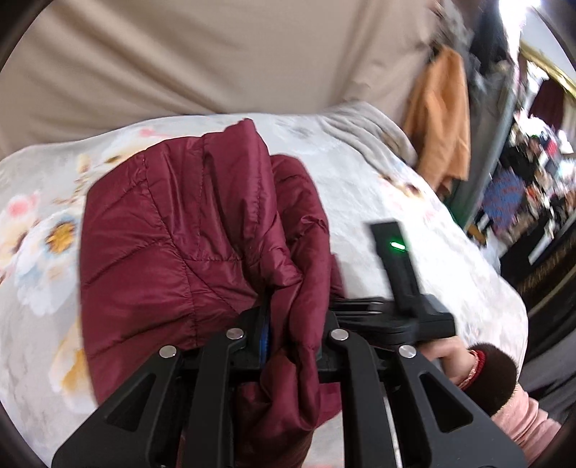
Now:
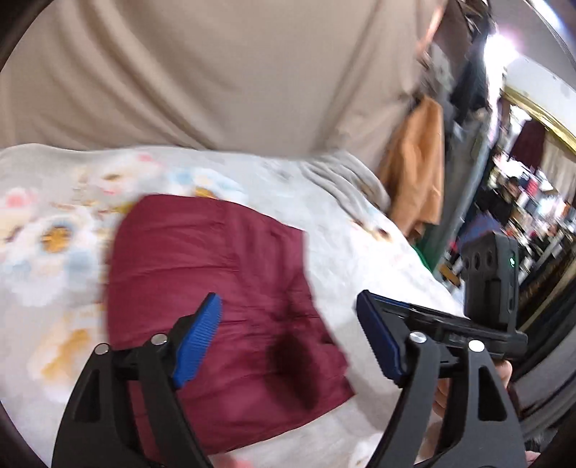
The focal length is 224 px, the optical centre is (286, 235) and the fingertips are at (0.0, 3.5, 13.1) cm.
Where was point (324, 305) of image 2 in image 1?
[358, 272]
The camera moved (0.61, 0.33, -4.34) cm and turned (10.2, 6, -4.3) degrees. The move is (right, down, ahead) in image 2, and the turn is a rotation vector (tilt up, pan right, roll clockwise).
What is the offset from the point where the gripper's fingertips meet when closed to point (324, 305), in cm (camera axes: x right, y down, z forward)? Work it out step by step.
In image 1: (358, 272)
Lens distortion: too large to triangulate
Depth by eye ≈ 35.1 cm
Right of the camera ≈ 6.2 cm
Down from the camera ≈ 11.4 cm
Offset = (right, down, depth) - fingertips = (6.2, 11.4, 35.1) - (0.0, 3.5, 13.1) = (6.2, 7.9, 22.0) cm
Would the fingertips close on that exact spot? no
